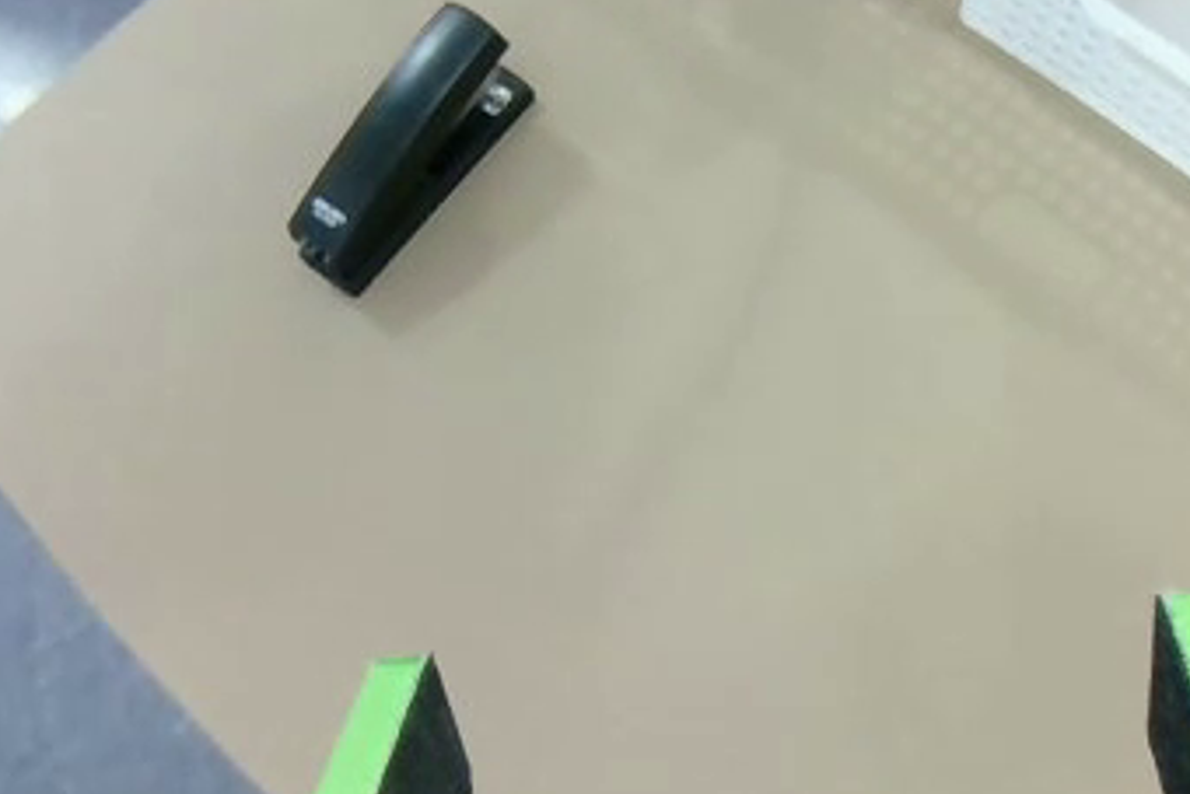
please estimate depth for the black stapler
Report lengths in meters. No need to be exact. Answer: 0.49 meters.
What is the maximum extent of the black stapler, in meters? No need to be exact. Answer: 0.12 meters.
